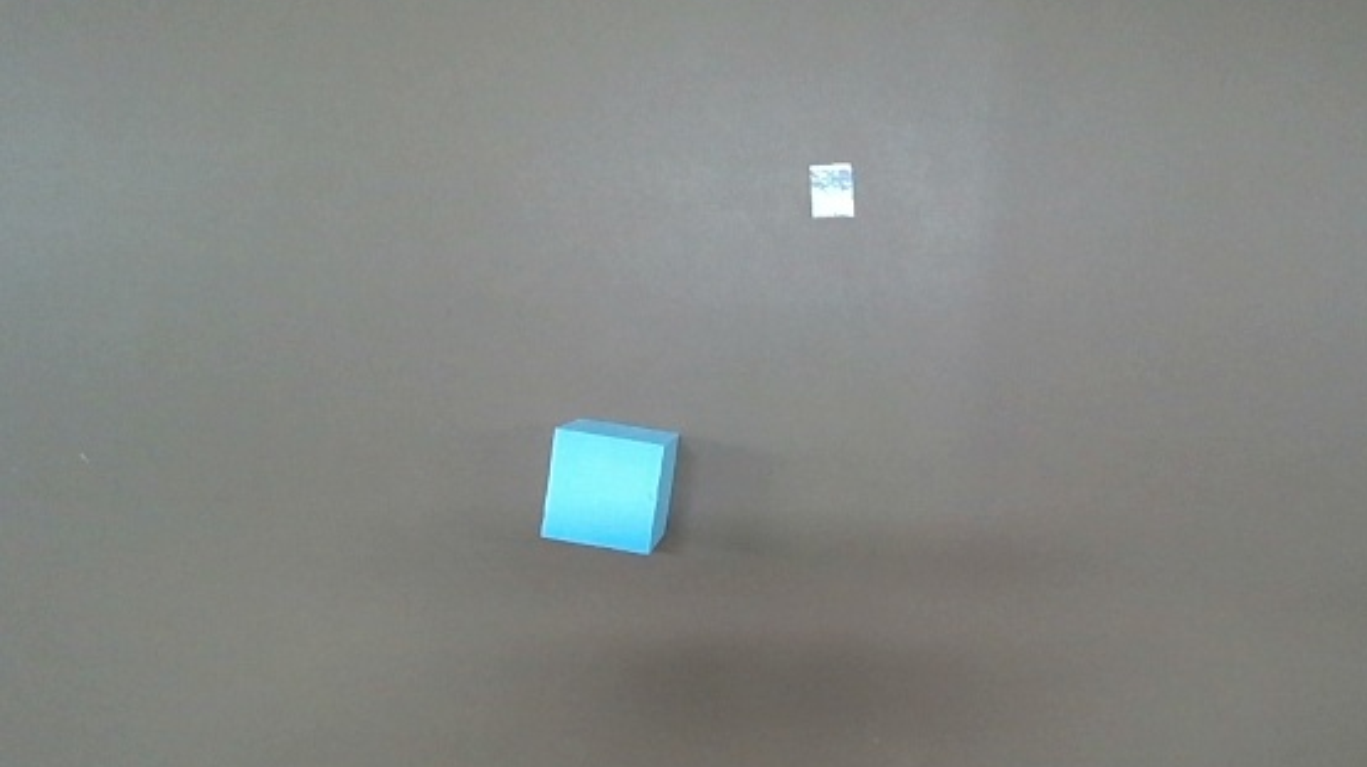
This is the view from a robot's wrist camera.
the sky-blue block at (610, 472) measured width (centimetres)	6.6
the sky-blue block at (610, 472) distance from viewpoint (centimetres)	51.5
